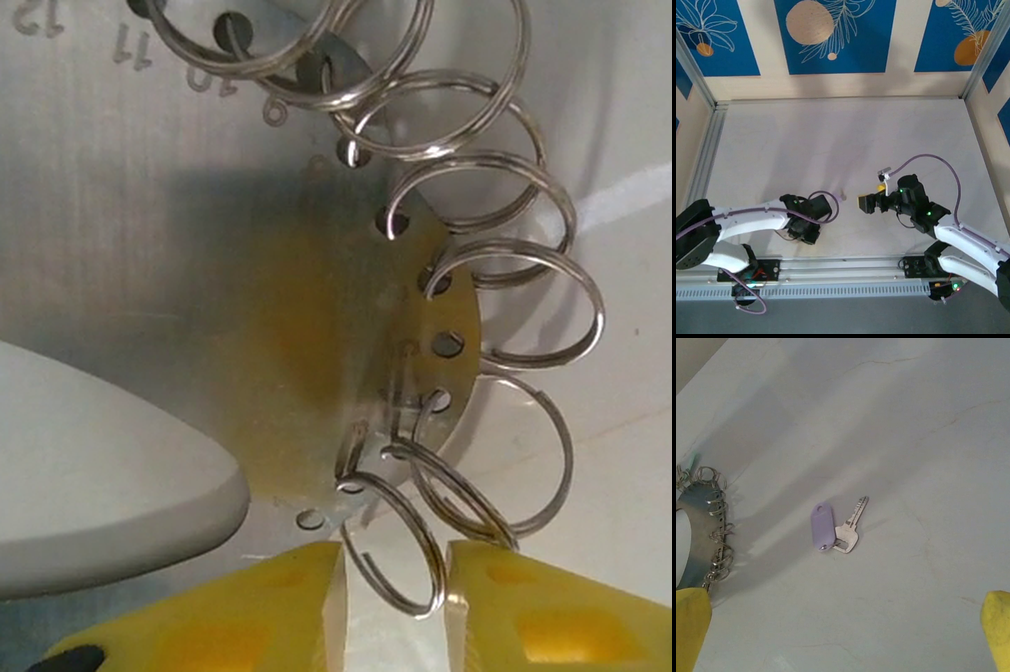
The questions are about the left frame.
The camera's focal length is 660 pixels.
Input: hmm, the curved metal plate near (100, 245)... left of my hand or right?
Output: From the hand's current position, the curved metal plate near (100, 245) is to the left.
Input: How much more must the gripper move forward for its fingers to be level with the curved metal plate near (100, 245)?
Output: Moving straight along its axis, the tool tip reaches the level of the curved metal plate near (100, 245) after 1.1 cm.
